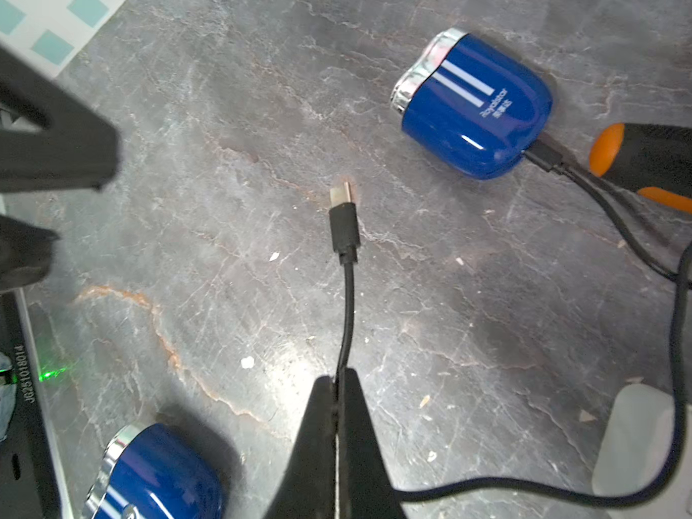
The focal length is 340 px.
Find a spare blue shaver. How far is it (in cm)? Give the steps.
Position in the image: (154, 475)
Edge pixels: (98, 473), (216, 473)
Span in the image = 216 - 98 = 118 px
Actual span ~ 6.0 cm
Depth = focal length * actual span / span in the image = 340 * 6.0 / 118 = 17.3 cm
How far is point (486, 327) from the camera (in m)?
0.163
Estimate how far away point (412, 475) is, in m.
0.159
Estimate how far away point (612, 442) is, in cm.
13.8
